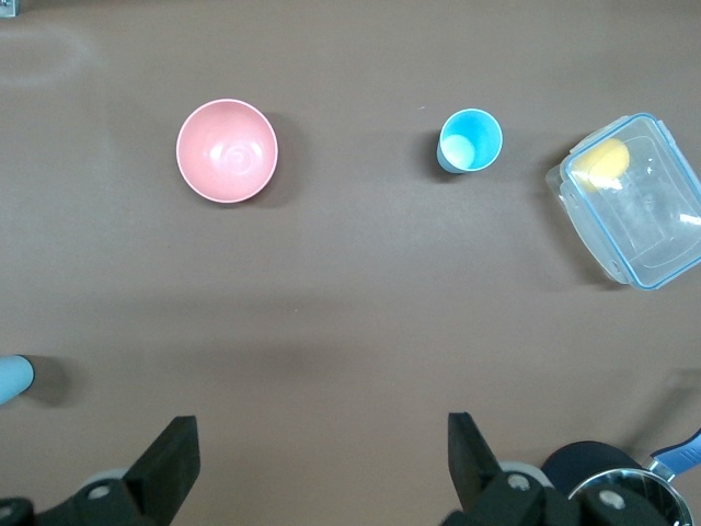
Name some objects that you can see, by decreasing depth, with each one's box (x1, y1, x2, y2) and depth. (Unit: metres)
- pink bowl: [176, 99, 278, 203], 0.594 m
- blue cup: [0, 355, 34, 404], 0.587 m
- blue cup: [437, 108, 503, 174], 0.583 m
- clear plastic container: [547, 114, 701, 289], 0.539 m
- yellow lemon: [572, 138, 630, 192], 0.534 m

